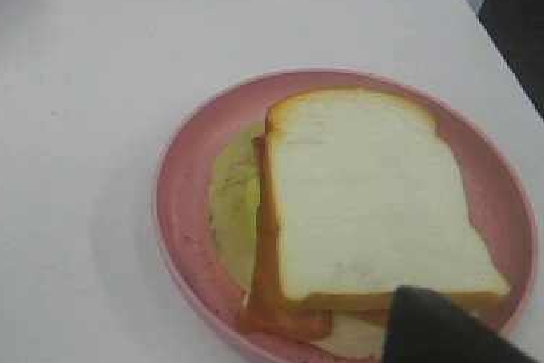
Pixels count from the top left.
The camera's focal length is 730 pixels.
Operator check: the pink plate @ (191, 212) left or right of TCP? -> right
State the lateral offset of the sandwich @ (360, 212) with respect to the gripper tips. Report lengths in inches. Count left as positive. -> -4.1
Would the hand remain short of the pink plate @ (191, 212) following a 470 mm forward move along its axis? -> No.
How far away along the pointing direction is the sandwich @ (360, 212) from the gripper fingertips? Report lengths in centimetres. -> 24.0
